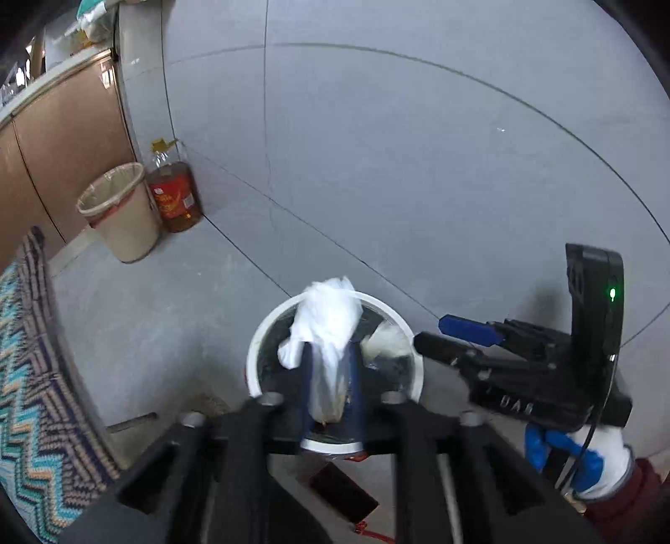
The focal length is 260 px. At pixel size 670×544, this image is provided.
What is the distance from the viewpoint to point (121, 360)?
52.6cm

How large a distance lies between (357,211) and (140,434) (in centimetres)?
70.9

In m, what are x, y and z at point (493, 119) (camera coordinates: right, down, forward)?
(0.139, -0.139, 0.155)

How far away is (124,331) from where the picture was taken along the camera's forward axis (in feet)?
1.901

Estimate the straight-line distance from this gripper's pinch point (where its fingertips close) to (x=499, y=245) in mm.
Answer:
212

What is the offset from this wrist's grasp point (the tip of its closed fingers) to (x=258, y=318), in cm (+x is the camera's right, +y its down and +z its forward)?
(-19.5, 6.4, 53.4)

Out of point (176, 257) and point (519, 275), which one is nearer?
point (519, 275)

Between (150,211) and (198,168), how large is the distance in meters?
0.234

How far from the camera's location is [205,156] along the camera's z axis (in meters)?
0.594

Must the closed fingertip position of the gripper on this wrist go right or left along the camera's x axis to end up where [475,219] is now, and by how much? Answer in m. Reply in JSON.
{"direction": "right", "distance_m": 0.149}

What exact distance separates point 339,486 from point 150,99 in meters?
1.197

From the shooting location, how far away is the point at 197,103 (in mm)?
463

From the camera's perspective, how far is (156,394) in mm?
497

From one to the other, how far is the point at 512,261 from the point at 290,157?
344 mm

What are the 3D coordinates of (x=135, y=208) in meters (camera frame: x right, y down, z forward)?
(-0.619, -0.233, 0.611)

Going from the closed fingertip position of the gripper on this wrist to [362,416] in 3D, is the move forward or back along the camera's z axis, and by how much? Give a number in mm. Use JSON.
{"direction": "back", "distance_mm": 51}

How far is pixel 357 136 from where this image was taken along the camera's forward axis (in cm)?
26.9

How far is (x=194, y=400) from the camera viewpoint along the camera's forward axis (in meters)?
0.510

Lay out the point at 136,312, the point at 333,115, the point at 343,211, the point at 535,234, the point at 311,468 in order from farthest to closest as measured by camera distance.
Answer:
the point at 136,312 > the point at 311,468 > the point at 343,211 > the point at 333,115 > the point at 535,234

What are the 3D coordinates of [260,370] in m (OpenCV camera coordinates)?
(-0.100, 0.124, 0.336)

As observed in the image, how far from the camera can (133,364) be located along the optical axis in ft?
1.738

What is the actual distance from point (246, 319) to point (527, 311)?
62.8 cm

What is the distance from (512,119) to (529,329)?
18.1cm

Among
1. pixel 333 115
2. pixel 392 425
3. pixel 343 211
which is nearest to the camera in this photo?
pixel 392 425

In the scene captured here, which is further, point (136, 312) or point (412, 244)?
point (136, 312)

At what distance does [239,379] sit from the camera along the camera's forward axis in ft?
1.831

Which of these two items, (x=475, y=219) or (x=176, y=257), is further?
(x=176, y=257)
